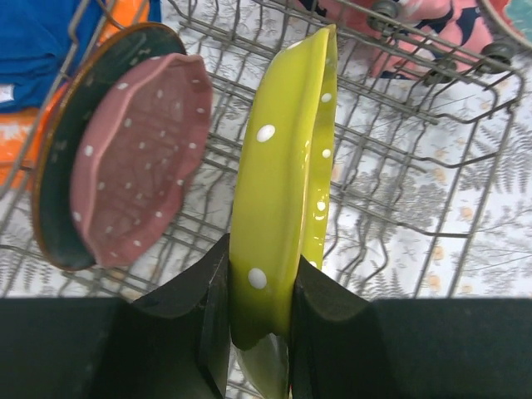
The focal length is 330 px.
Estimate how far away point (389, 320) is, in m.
0.033
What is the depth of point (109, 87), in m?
0.213
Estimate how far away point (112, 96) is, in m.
0.205
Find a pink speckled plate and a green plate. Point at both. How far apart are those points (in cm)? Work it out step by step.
Pink speckled plate: at (139, 154), depth ~ 26.9 cm
Green plate: at (141, 41), depth ~ 22.6 cm
Difference across the image ~ 7.4 cm
Depth difference = 26.9 - 22.6 = 4.3 cm
Total distance = sqrt(difference across the image**2 + depth difference**2) = sqrt(7.4**2 + 4.3**2) = 8.6 cm
